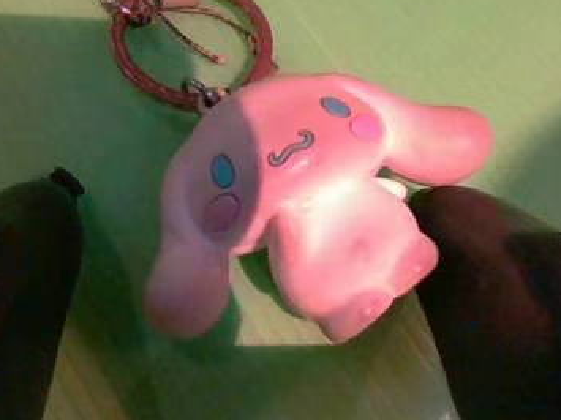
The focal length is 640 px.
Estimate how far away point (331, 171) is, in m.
0.089
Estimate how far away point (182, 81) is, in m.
0.120
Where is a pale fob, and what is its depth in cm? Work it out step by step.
Location: (275, 174)
Opposite edges: (164, 190), (421, 232)
Size in the image = sqrt((421 - 164)**2 + (232 - 190)**2) = 260 px
Real size ~ 3.7 cm
Distance = focal length * real size / size in the image = 640 * 3.7 / 260 = 9.1 cm
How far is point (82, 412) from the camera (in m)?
0.097
